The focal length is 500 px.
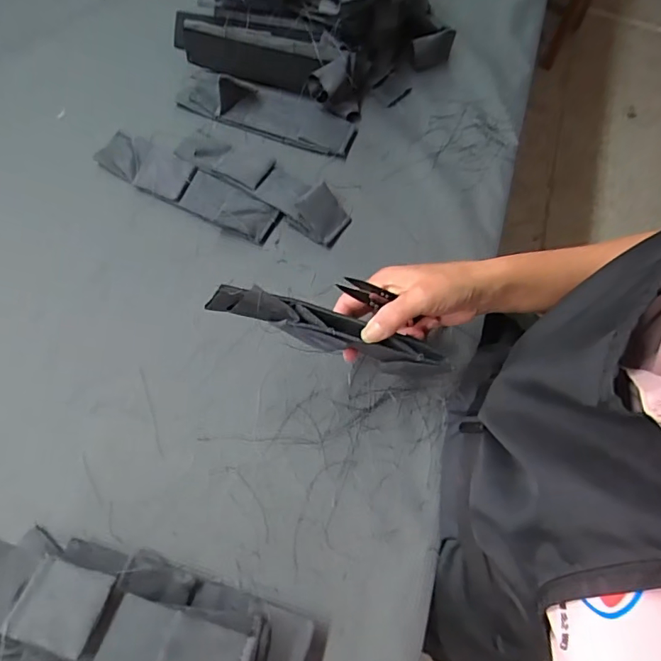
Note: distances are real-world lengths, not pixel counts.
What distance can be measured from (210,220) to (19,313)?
19.5 cm

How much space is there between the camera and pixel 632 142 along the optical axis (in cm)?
163.8

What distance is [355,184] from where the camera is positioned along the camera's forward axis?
0.54 metres

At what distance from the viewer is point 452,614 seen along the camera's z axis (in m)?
0.41

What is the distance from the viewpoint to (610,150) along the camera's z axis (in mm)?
1611

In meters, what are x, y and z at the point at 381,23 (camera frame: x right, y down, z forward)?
(0.054, -0.323, 0.526)

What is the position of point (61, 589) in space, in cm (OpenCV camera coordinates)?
(-17.1, 16.5, 31.8)

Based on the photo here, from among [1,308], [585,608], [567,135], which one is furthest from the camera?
[567,135]

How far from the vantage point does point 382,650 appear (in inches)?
15.17

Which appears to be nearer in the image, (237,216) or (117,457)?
(117,457)

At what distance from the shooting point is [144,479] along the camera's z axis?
420 millimetres

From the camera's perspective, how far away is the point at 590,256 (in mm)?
402

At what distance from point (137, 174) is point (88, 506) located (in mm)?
326

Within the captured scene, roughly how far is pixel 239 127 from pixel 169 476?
376mm

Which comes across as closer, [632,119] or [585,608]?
[585,608]

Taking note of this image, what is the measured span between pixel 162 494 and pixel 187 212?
0.27 meters

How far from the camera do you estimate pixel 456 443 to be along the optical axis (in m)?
0.42

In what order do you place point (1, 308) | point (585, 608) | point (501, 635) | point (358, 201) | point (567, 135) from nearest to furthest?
point (585, 608) < point (501, 635) < point (1, 308) < point (358, 201) < point (567, 135)

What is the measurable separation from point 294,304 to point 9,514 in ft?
0.96

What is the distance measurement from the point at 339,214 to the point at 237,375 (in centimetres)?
19.4

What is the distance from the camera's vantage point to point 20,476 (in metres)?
0.41

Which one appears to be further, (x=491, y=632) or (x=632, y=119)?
(x=632, y=119)

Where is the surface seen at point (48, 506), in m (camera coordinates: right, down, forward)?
(-0.229, 0.143, 0.407)
